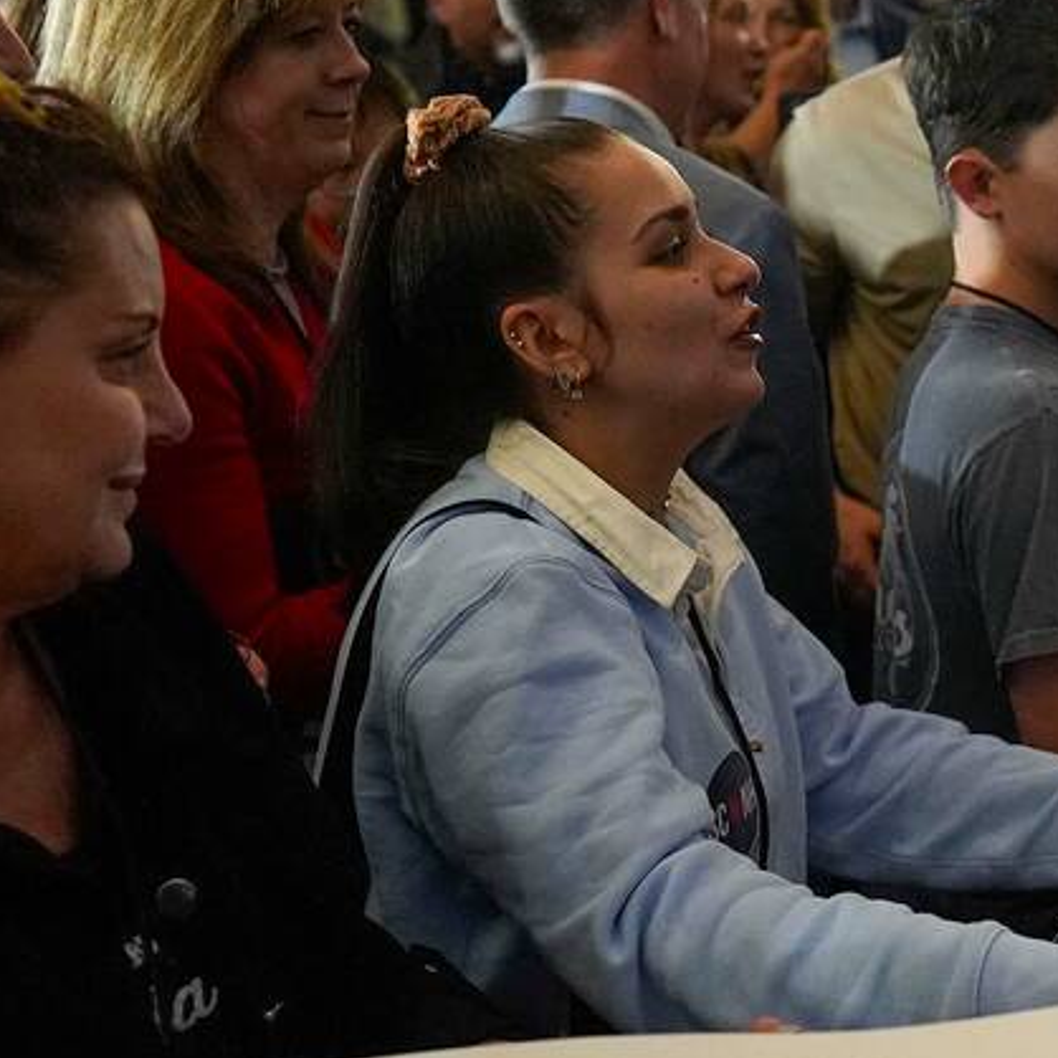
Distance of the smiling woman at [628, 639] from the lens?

The smiling woman at [628, 639] sits about 87.2 in away.

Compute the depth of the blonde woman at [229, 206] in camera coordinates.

Approximately 112.4 in.

